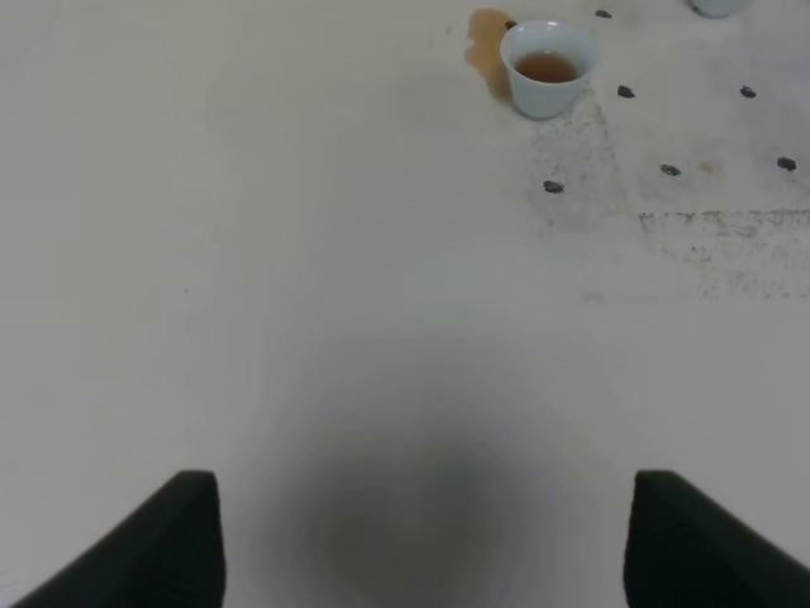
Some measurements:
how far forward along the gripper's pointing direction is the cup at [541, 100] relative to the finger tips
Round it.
Only counting the approach direction, the cup at [541, 100] is forward of the fingertip plane by 0.36 m.
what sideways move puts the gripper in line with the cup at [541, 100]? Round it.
Compared with the fingertips, the cup at [541, 100] sits off to the side by 0.07 m right.
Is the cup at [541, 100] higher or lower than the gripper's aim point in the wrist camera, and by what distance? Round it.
In the eye-in-hand camera, the up/down gap between the gripper's aim and the cup at [541, 100] is 0.01 m up.
